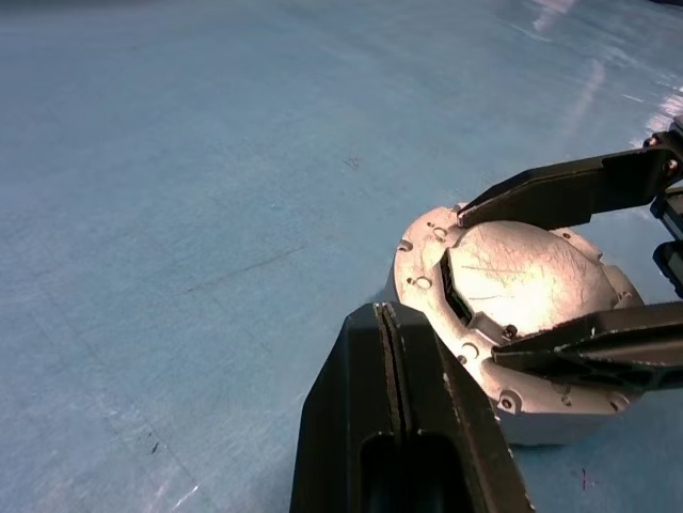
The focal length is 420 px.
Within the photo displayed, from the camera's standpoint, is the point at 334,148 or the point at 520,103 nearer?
the point at 334,148

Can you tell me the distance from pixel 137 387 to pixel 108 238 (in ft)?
0.266

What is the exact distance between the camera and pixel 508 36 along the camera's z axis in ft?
1.525

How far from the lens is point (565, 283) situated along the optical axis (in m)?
0.148

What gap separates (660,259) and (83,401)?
22.1 cm

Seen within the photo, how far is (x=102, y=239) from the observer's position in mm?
191

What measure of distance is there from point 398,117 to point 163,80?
17.1 centimetres

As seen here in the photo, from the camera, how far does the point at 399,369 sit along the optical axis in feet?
0.234

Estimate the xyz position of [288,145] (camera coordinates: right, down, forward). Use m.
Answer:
(-0.035, -0.072, 0.267)

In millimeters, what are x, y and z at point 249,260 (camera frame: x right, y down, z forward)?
(-44, 1, 197)

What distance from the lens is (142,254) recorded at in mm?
189

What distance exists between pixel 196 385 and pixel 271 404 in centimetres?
2.8

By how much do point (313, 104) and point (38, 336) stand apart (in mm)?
228

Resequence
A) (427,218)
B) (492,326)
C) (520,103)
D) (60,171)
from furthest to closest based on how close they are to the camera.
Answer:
(520,103) → (60,171) → (427,218) → (492,326)

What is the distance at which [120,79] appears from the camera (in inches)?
11.15

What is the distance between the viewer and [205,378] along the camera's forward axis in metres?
0.152

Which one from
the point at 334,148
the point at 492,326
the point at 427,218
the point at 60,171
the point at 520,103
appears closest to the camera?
the point at 492,326

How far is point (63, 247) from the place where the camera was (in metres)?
0.185

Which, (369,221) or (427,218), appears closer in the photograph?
(427,218)

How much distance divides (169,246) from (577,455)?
0.192 meters

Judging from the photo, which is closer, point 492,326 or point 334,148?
point 492,326

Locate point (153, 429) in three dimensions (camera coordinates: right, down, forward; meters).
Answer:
(-0.063, 0.056, 0.136)

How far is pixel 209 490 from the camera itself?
0.425ft
